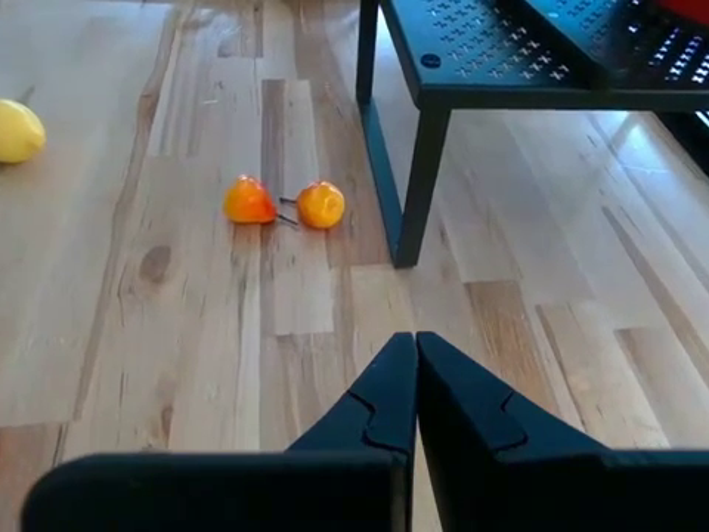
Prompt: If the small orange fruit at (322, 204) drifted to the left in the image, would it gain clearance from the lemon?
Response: No

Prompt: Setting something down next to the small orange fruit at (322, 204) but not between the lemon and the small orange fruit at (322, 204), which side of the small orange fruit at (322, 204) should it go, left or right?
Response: Right

